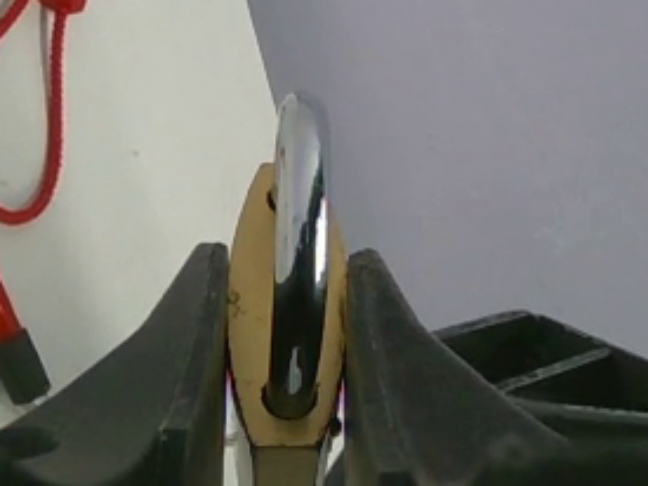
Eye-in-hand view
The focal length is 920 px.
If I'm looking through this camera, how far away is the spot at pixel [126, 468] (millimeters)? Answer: 67 millimeters
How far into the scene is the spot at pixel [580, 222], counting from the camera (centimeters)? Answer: 62.0 centimeters
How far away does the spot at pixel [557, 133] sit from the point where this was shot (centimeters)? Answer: 60.6 centimeters
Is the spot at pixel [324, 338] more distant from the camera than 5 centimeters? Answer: yes
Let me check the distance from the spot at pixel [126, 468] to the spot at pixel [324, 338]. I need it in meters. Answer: 0.054 meters
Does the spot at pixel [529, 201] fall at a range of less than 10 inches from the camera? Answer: no
